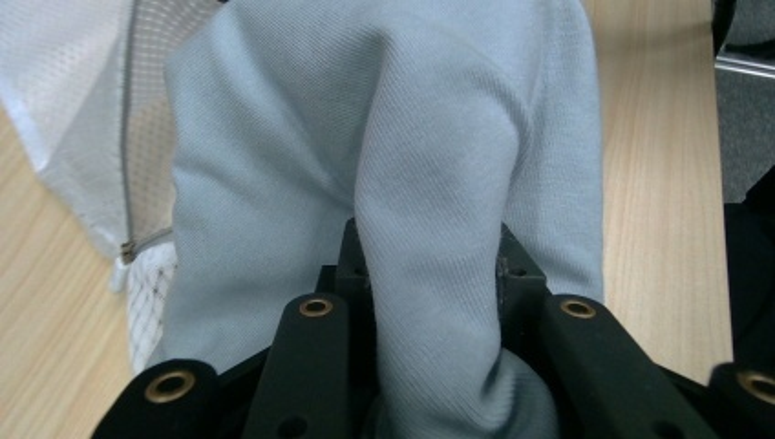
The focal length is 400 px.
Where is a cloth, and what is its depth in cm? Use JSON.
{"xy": [399, 114], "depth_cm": 7.5}
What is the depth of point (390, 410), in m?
0.07
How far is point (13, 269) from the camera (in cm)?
21.4
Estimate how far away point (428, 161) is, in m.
0.07
